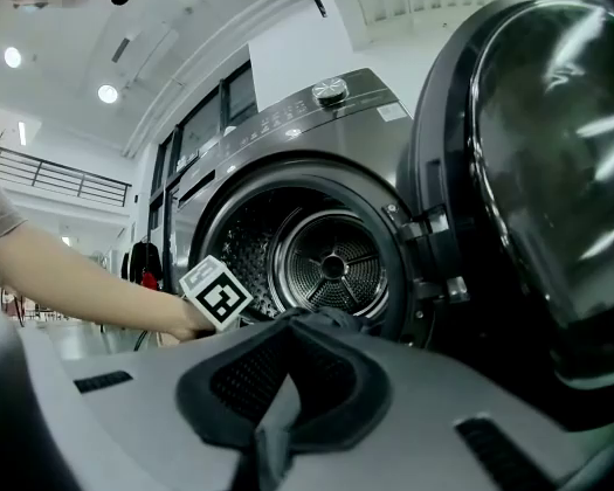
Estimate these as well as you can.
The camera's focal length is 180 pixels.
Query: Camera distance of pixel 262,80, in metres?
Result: Close to 1.552m.
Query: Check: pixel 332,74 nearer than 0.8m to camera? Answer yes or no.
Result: no
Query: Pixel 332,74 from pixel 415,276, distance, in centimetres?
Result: roughly 187.5cm
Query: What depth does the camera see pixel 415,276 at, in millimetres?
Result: Pixel 415,276 sits about 206mm away.
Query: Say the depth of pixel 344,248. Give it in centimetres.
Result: I'd estimate 72.1cm.
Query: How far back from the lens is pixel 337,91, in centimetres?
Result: I'd estimate 24.5cm.
